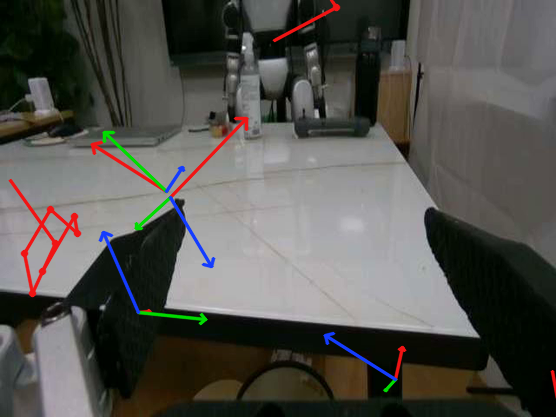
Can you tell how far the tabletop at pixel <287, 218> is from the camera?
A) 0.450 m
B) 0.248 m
A
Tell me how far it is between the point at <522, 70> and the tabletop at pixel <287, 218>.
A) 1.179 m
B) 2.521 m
A
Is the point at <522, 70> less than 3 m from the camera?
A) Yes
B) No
A
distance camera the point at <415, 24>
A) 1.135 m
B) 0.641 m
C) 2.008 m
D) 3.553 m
C
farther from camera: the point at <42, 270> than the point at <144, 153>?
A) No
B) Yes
A
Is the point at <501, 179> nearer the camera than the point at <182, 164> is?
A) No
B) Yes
A
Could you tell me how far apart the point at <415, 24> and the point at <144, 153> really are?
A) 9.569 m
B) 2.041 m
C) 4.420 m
B
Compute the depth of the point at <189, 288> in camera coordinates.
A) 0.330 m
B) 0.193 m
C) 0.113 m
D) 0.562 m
A
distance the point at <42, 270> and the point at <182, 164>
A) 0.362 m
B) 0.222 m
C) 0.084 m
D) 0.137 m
A
